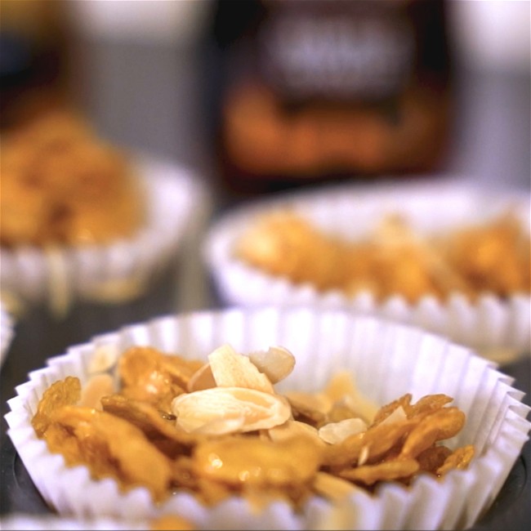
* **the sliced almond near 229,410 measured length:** 1.6 cm
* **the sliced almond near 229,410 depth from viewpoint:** 18.9 cm
